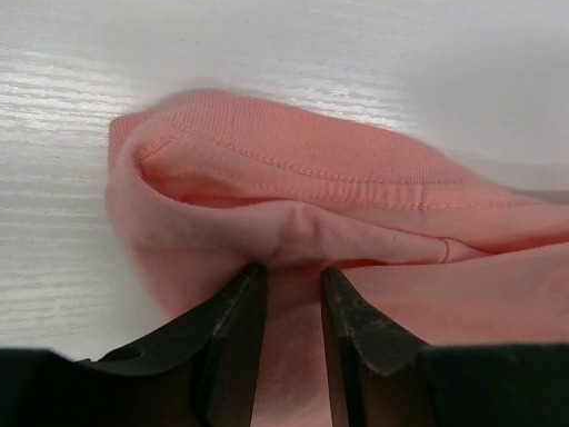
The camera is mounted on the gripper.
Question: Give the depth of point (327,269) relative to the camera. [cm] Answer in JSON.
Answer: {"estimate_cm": 14.8}

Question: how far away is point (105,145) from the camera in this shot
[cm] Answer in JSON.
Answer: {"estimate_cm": 13.3}

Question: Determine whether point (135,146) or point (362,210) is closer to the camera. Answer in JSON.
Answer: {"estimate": "point (135,146)"}

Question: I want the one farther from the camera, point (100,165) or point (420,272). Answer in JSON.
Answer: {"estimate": "point (420,272)"}

